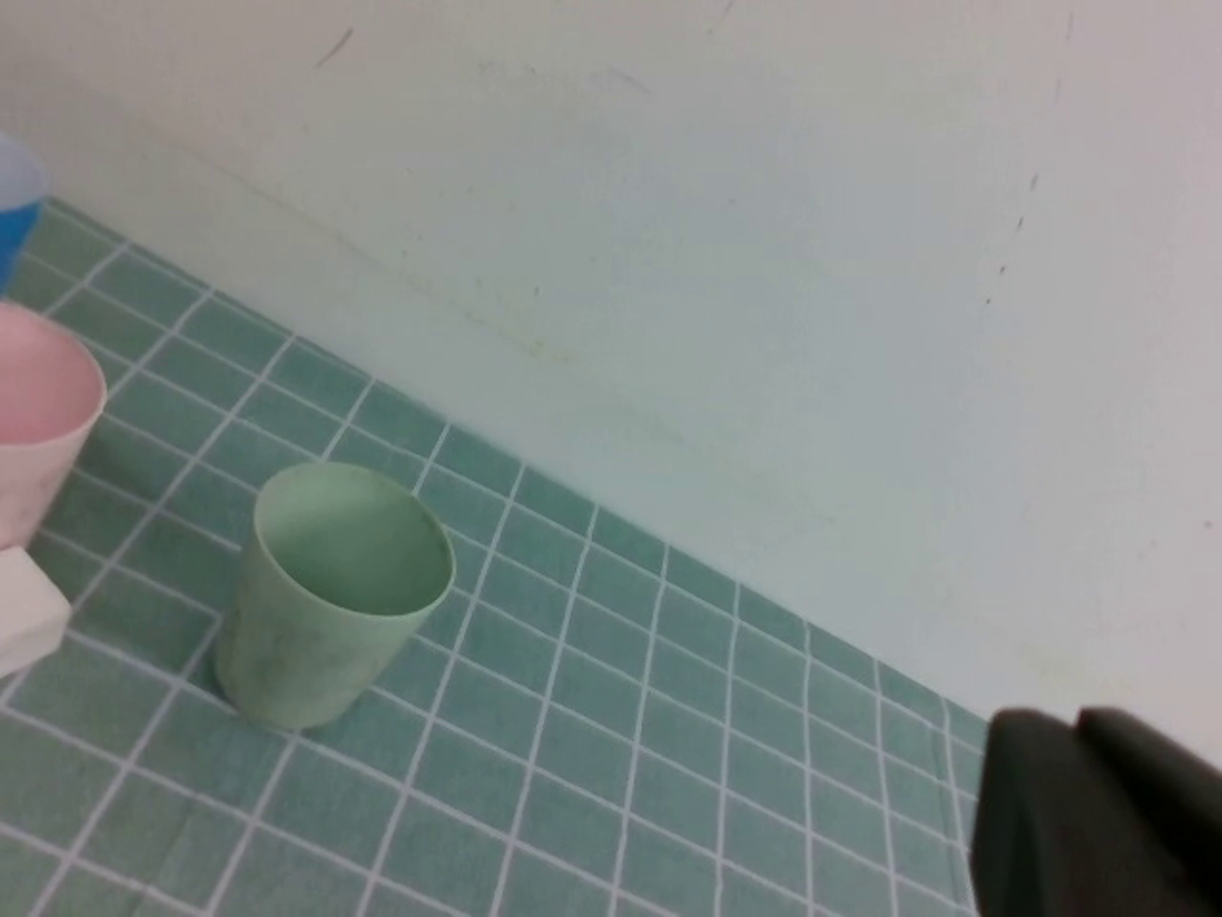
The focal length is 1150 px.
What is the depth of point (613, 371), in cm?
65.1
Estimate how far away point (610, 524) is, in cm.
68.8
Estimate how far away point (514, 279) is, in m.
0.629
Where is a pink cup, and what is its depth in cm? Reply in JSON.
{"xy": [52, 383], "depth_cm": 43.5}
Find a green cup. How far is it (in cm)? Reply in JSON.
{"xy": [346, 562], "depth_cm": 48.5}
